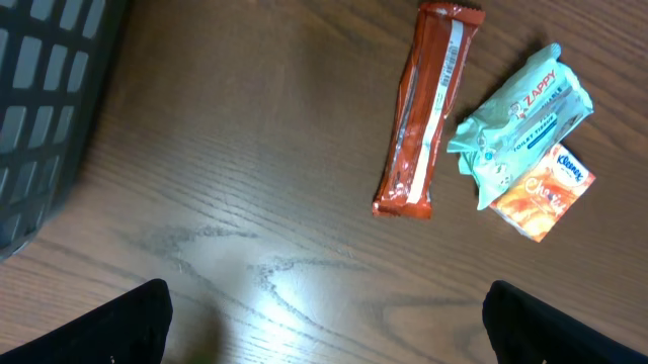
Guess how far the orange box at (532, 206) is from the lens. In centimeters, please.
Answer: 27.4
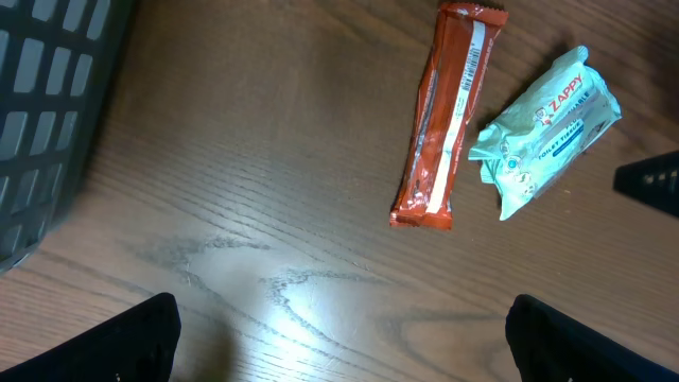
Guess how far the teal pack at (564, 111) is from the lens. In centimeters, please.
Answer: 24.4
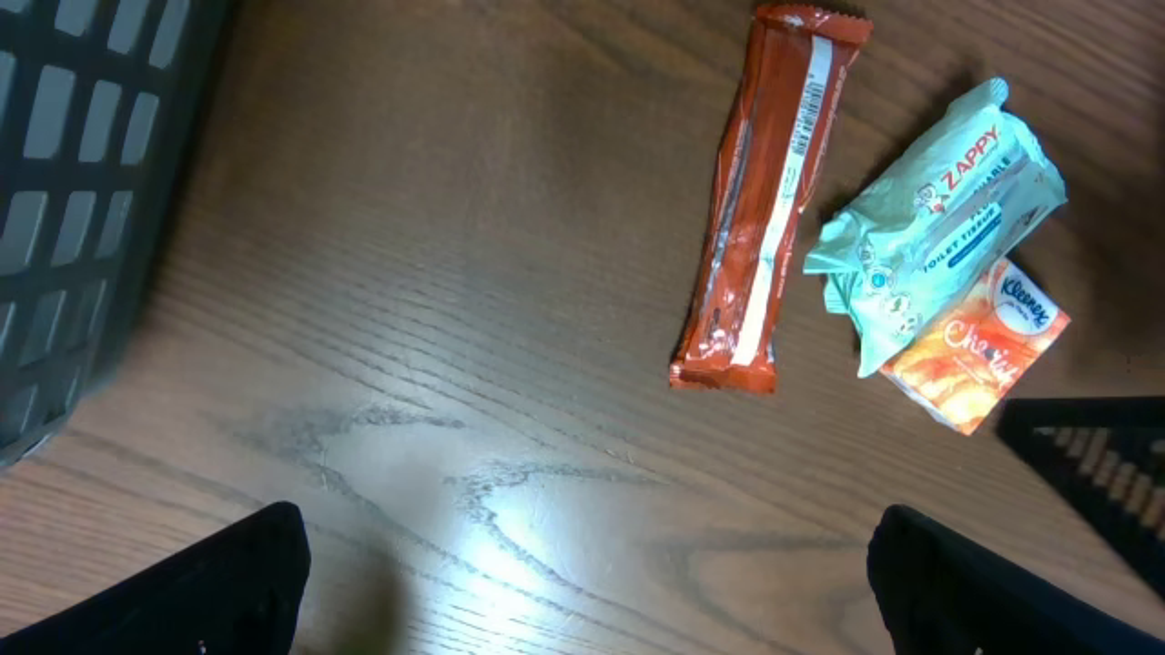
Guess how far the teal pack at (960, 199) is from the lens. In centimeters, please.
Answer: 25.3
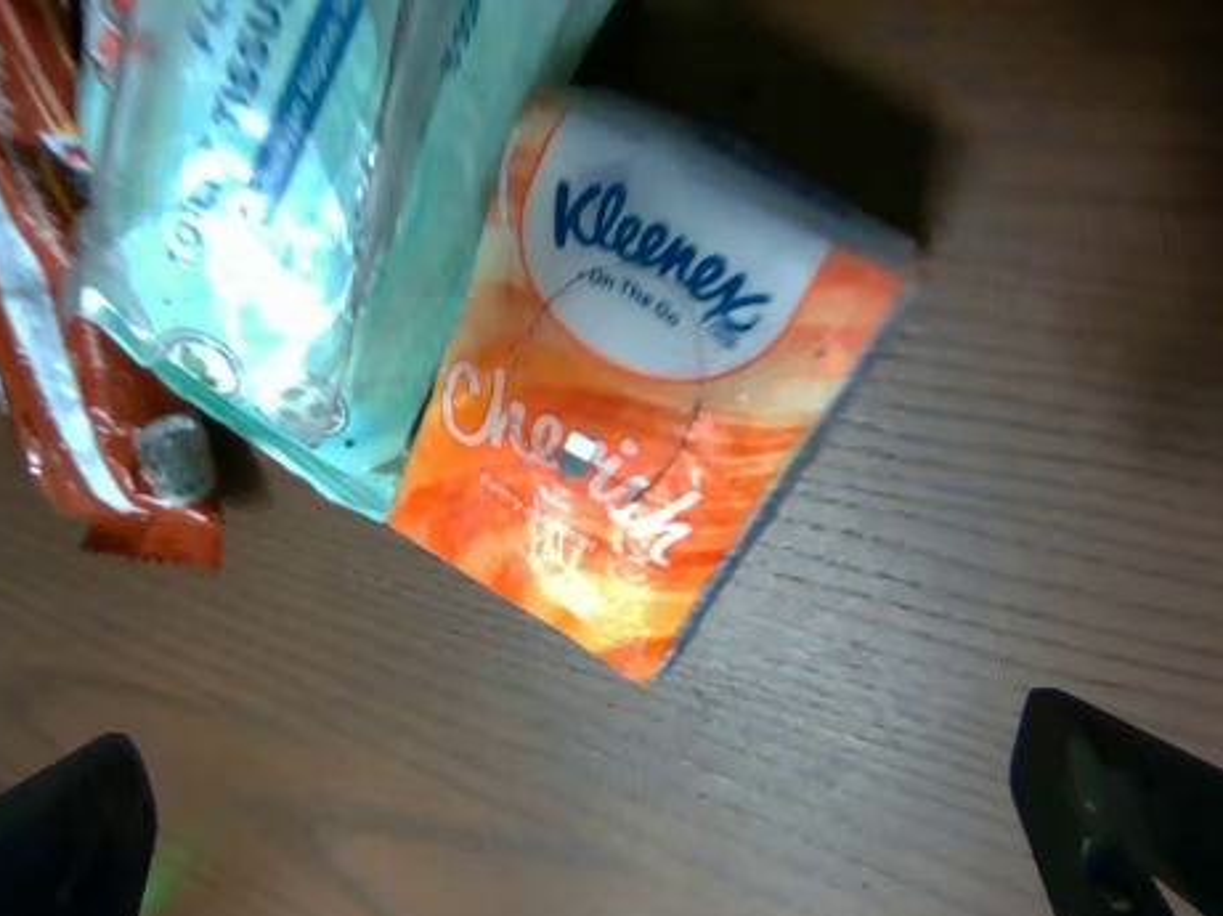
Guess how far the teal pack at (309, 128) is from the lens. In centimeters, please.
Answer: 10.2
